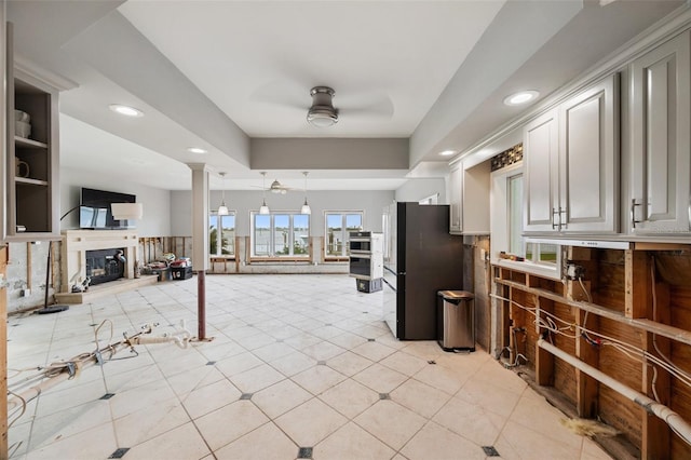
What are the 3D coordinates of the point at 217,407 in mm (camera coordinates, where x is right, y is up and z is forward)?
(-1087, -1509, 2301)

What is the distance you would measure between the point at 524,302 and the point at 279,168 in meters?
3.48

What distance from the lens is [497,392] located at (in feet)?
8.18

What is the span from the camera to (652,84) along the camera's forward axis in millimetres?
1227

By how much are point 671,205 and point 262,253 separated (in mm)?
9294

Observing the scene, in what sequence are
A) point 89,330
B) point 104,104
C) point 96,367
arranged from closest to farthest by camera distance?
point 104,104, point 96,367, point 89,330

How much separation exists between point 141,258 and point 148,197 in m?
1.89

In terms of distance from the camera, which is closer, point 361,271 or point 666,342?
point 666,342

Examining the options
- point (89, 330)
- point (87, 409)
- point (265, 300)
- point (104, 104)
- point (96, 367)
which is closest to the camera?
point (104, 104)

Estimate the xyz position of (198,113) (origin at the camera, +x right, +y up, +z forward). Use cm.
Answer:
(-138, 109, 254)

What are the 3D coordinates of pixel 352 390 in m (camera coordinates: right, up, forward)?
(0.07, -1.50, 2.53)

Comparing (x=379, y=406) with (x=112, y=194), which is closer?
(x=379, y=406)

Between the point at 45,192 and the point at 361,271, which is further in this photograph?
the point at 361,271

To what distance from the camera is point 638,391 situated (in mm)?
1801

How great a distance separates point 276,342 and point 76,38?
3.38m

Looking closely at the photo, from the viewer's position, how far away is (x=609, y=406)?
6.75ft

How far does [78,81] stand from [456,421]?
3.49 metres

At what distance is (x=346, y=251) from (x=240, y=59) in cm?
757

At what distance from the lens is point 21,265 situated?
513 centimetres

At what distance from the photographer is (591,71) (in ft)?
4.93

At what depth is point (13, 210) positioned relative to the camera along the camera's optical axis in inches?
51.5

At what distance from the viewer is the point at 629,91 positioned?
1332 millimetres

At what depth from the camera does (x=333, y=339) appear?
3.72m
